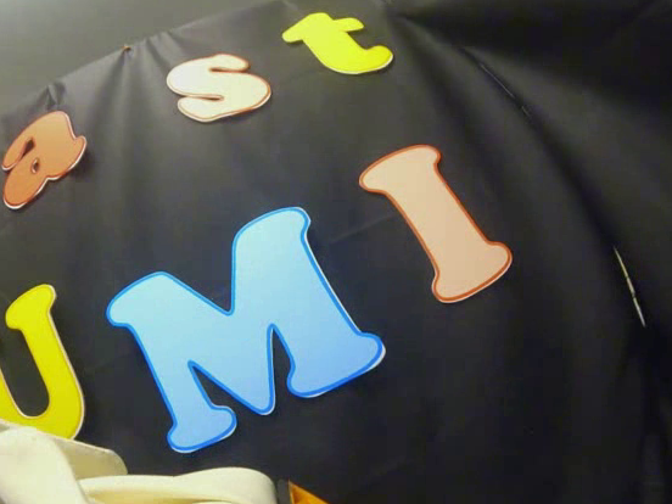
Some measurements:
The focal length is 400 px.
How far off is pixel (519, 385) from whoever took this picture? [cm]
Somewhere near 57 cm.
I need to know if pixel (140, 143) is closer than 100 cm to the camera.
yes
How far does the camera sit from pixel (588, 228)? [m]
Estimated at 0.65 m.
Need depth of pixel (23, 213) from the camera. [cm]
It's 58 cm away.
